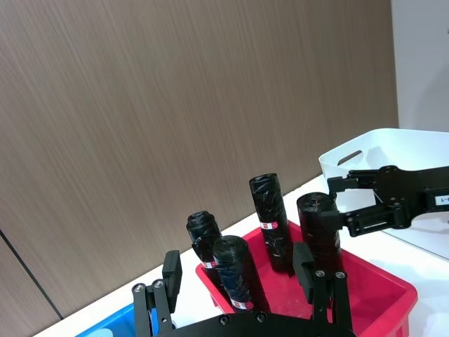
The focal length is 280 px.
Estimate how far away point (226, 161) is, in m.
0.603
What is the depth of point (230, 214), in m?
0.633
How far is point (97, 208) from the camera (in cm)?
50.0
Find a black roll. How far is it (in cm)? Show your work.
Pixel: (236, 267)
Edges: (222, 282), (256, 270)
Span in pixels = sqrt((256 - 222)^2 + (282 - 270)^2) = 36 px
Real span ≈ 4.0 cm
Distance = focal length * real span / span in pixels = 280 * 4.0 / 36 = 31.1 cm
